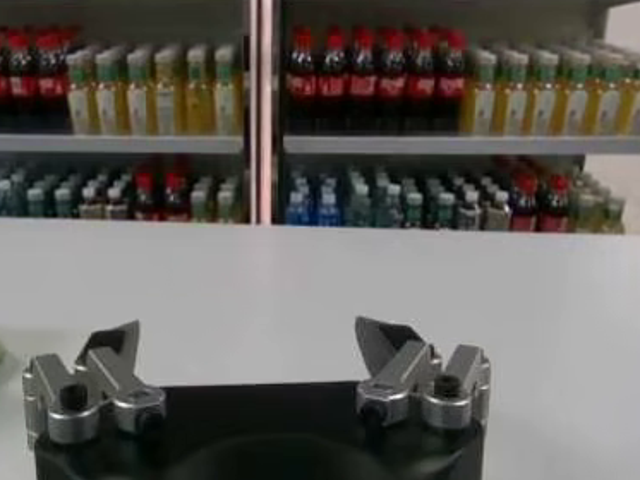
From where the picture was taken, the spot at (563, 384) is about 1.3 feet away.
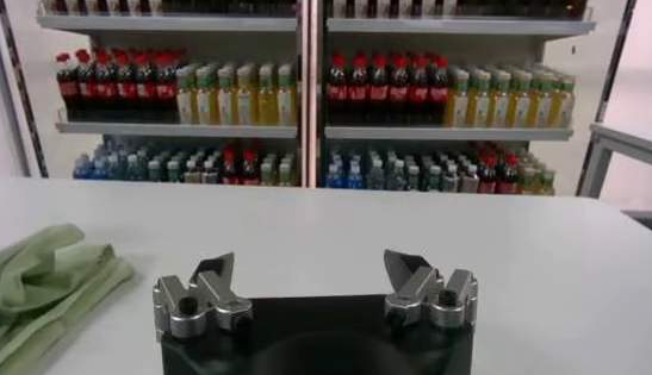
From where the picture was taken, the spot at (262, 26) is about 4.4 feet away.
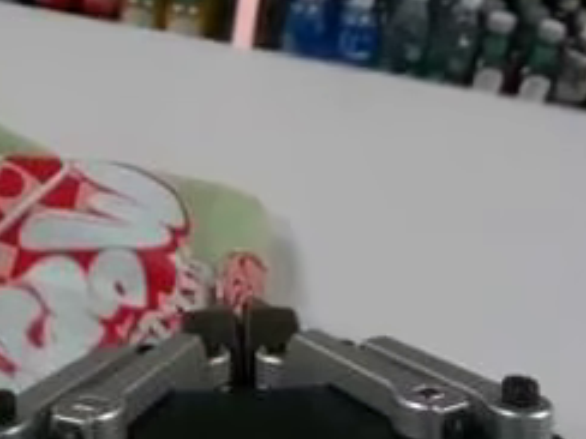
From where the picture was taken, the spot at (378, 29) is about 4.1 feet away.
